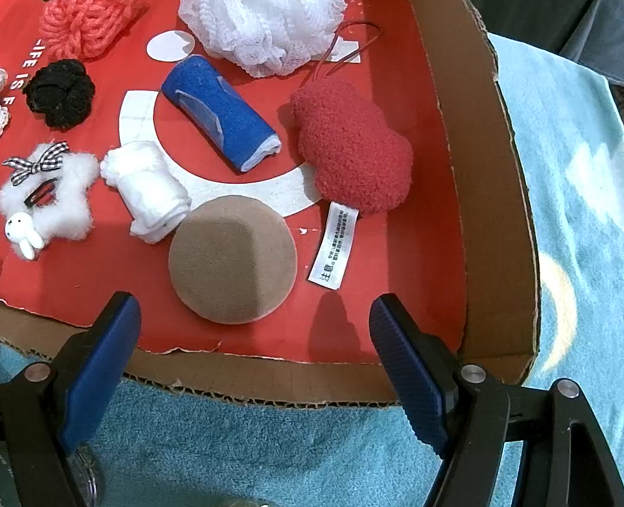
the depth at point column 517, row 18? Point column 517, row 18 is at a depth of 53.9 cm.
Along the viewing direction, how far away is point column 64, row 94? Looking through the camera, point column 64, row 94 is about 14.7 cm away.
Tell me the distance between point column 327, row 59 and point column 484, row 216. Taking depth into account, point column 327, row 59 and point column 484, row 216 are 13.8 cm apart.
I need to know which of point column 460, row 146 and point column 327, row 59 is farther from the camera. Checking point column 460, row 146 against point column 327, row 59, the farther from the camera turns out to be point column 327, row 59.
